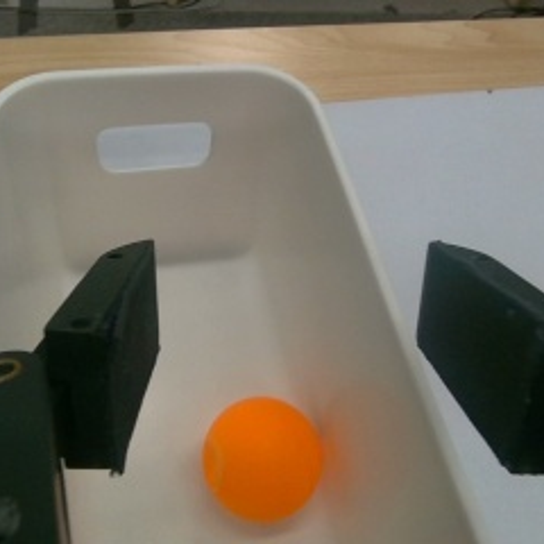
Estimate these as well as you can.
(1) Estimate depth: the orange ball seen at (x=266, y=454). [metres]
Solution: 0.169 metres
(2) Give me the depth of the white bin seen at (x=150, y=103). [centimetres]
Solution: 16.1 centimetres
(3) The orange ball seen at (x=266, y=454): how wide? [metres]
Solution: 0.042 metres
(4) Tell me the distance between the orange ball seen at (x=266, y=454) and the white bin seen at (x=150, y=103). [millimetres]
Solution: 125 millimetres
